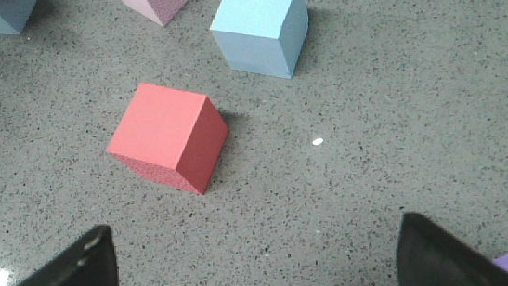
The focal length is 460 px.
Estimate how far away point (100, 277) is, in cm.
10.3
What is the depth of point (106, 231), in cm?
11.1
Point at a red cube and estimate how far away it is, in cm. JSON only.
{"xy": [169, 136], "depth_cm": 33.4}
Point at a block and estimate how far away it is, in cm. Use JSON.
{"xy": [260, 23], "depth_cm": 35.7}
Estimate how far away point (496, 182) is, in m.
0.325
